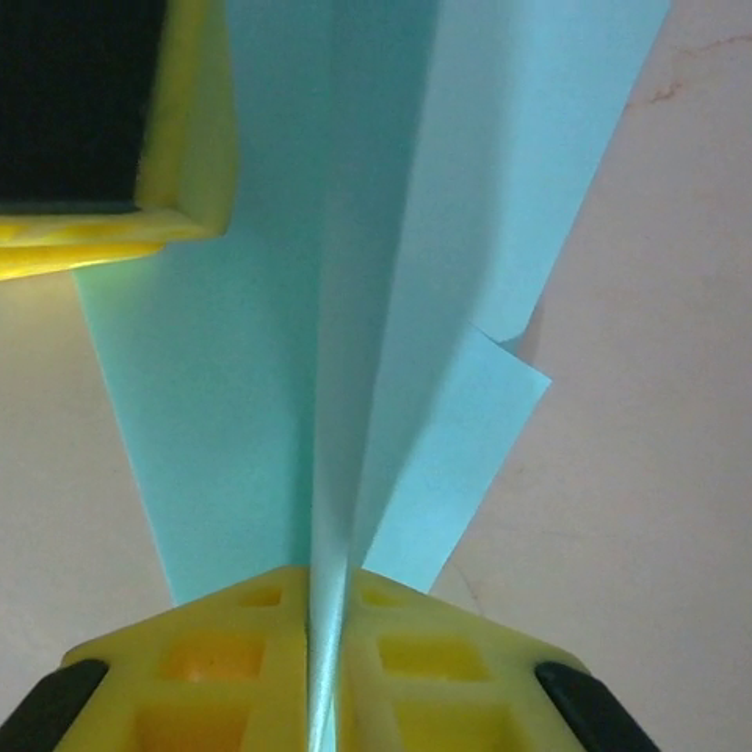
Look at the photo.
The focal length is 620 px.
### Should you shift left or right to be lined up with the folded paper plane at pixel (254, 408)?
left

